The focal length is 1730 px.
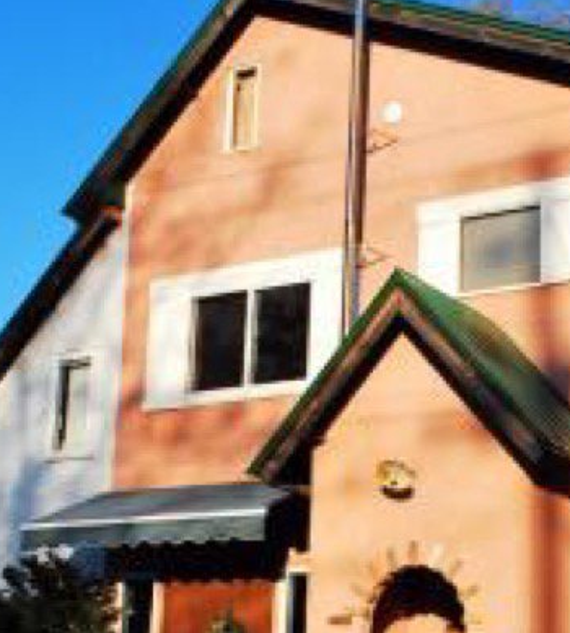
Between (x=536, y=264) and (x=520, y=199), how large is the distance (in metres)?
0.75

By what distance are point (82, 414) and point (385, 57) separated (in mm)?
6026

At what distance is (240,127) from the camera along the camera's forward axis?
21550mm

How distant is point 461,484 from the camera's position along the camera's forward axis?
15.9 metres

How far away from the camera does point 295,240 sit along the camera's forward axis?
20.4 m

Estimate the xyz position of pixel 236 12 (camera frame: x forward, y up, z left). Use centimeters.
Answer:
(2150, 376, 59)

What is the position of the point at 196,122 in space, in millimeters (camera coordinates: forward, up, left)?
(21916, 2439, 1112)

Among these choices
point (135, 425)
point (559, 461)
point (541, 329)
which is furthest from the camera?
point (135, 425)

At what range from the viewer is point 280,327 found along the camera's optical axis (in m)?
20.4

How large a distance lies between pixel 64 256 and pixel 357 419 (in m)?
7.13

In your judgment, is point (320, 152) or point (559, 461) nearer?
point (559, 461)

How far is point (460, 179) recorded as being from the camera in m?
19.1

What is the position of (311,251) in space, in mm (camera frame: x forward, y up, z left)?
(20168, 758, -314)

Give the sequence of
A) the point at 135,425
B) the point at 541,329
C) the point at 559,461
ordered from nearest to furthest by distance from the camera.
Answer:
the point at 559,461 < the point at 541,329 < the point at 135,425

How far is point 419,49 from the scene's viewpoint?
19.9 meters

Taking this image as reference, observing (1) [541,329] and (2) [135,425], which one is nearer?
(1) [541,329]

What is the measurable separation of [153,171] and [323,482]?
6.62 metres

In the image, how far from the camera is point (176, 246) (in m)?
21.6

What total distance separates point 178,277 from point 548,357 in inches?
217

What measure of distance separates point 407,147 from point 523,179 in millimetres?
1685

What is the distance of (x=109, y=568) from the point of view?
20.4m

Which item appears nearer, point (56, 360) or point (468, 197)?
point (468, 197)

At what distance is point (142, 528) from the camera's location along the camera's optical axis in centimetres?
1847
